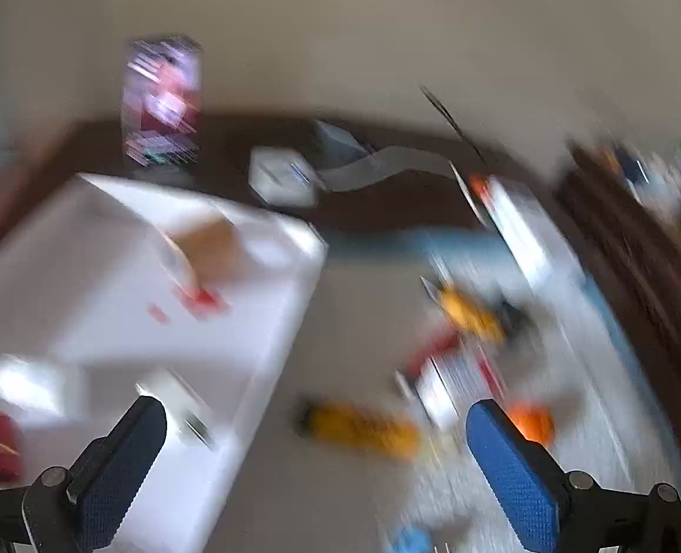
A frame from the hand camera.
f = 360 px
[request] Which of these two is further from the camera: point (376,486), point (407,249)?
[reply] point (407,249)
[request] Could you check which is nearer to the camera, point (505,140) or point (325,276)?
[reply] point (325,276)
[request] Check which of point (339,160) and point (139,193) is farther from the camera.
[reply] point (339,160)
[request] How far is point (176,310) from where the picture was taken? A rough figure will do. Say it as you would aloud.
[reply] twenty-five centimetres
